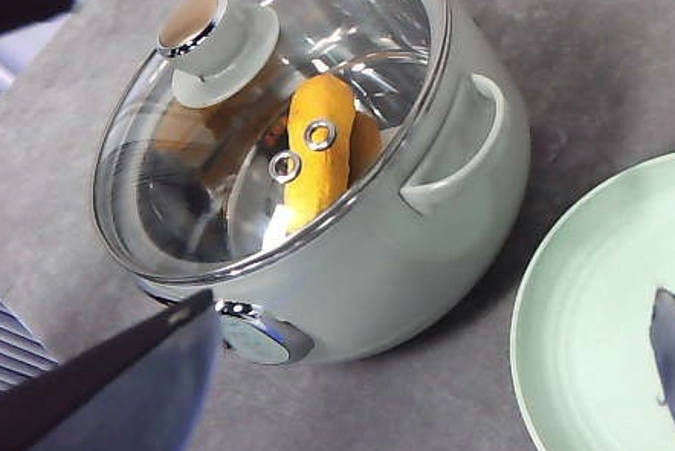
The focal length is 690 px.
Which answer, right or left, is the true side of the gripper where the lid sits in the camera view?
left
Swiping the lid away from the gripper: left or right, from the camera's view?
left
